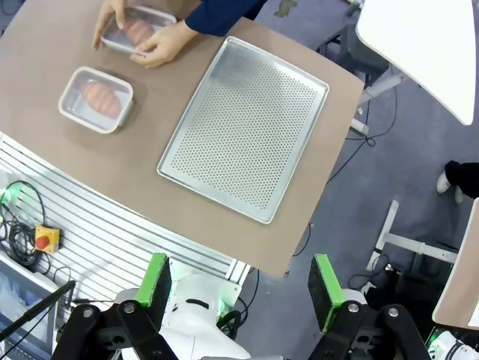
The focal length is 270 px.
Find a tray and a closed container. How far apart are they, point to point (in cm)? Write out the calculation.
Tray: at (247, 127), depth ~ 66.3 cm
Closed container: at (97, 99), depth ~ 58.6 cm
Difference across the image ~ 37.8 cm
Depth difference = 66.3 - 58.6 = 7.7 cm
Total distance = sqrt(difference across the image**2 + depth difference**2) = sqrt(37.8**2 + 7.7**2) = 38.6 cm
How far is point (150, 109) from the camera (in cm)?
63.7
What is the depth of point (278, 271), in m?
0.675
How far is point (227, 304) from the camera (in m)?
0.781
